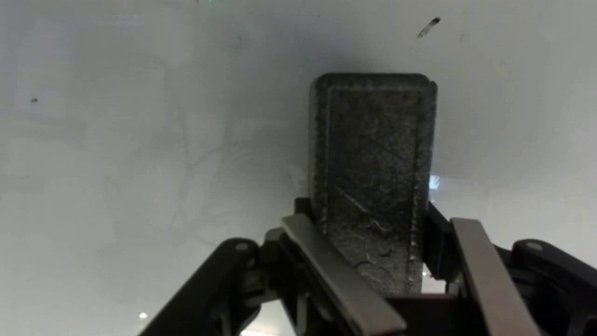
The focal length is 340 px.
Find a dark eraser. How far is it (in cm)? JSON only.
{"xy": [378, 140], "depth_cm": 13.7}
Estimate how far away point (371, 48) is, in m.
0.182
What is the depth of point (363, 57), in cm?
18.2
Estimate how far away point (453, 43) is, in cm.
18.0
